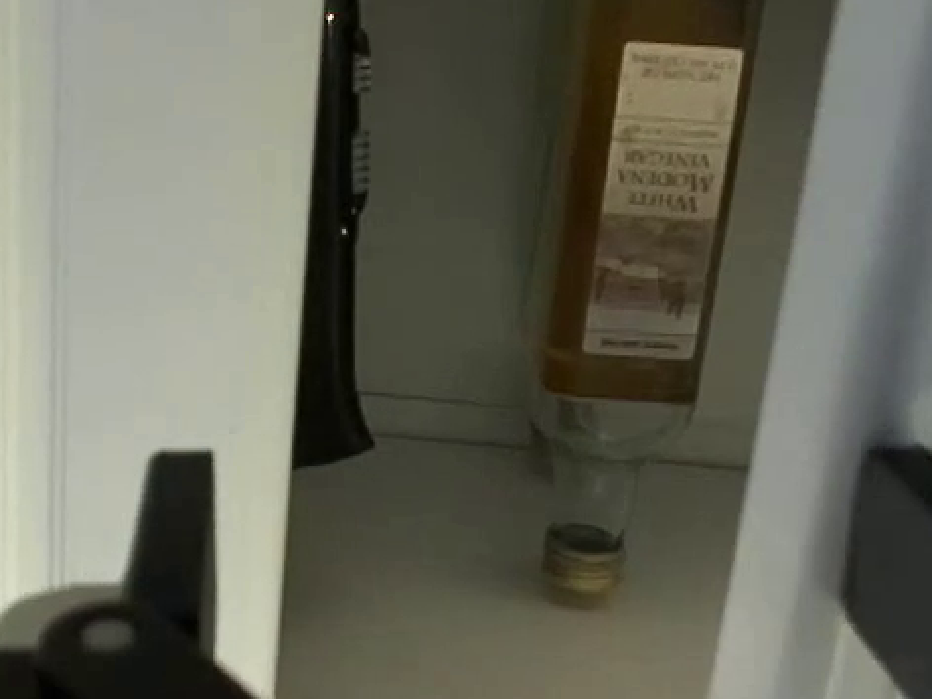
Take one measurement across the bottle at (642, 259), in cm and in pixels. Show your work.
Physical size ≈ 5.7 cm
Edge pixels: (553, 244), (716, 272)
Size in the image = √((716 − 553)² + (272 − 244)²) = 165 px
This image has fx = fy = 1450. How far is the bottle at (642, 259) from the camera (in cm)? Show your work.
Depth = focal length × physical size / size in the image = 1450 × 5.7 / 165 = 50.1 cm
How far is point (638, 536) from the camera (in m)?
0.625
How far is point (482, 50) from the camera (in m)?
0.639
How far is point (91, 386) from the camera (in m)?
0.403
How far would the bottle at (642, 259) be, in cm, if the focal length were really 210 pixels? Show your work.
Depth = focal length × physical size / size in the image = 210 × 5.7 / 165 = 7.3 cm
